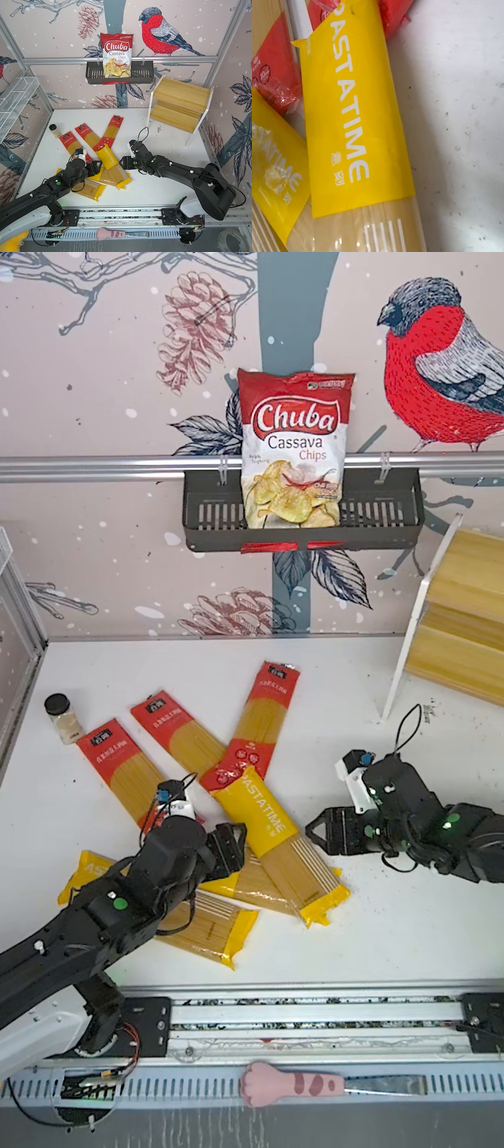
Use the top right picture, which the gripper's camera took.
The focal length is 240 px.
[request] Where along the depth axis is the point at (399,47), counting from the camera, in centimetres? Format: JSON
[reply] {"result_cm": 21.0}
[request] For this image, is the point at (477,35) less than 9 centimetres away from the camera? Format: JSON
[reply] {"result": false}
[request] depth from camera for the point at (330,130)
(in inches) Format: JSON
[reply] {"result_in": 7.0}
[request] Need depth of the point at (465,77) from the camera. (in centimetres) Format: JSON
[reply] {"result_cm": 16.9}
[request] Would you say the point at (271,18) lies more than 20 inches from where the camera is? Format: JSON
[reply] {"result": false}
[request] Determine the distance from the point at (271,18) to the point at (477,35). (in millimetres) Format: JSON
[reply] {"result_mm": 241}
